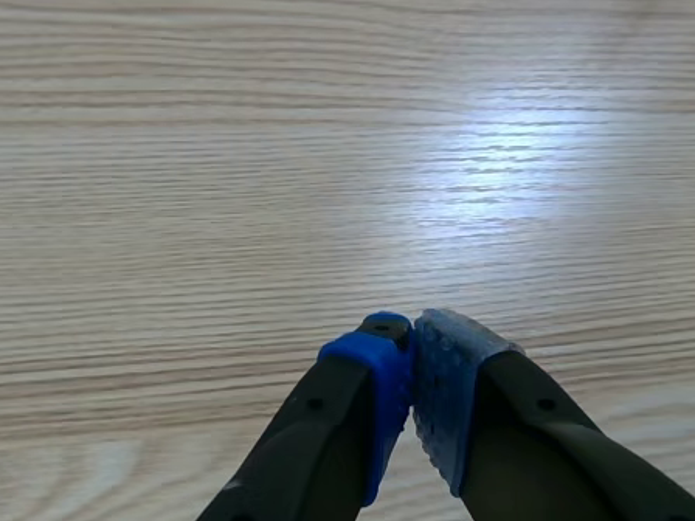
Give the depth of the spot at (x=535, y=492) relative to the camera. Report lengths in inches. 3.9in
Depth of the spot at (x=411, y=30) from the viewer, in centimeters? 19.9cm
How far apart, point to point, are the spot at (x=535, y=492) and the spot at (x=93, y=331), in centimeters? 11.4cm
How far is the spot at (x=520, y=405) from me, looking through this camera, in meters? 0.106m
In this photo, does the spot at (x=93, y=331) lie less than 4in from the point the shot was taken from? no
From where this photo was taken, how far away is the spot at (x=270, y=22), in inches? 7.6in
